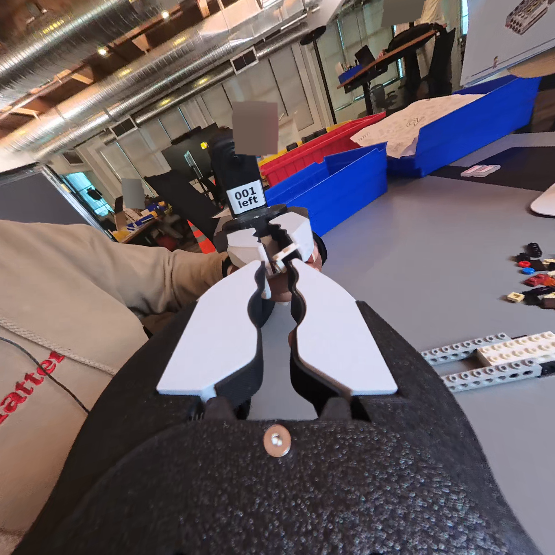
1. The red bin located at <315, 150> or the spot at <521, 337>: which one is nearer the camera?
Should be the spot at <521, 337>.
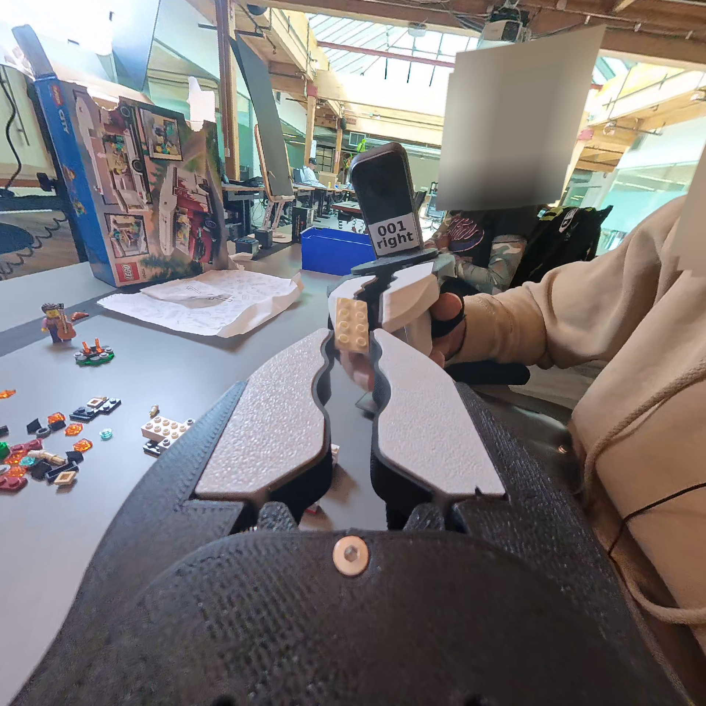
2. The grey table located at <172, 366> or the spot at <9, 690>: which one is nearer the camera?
Should be the spot at <9, 690>.
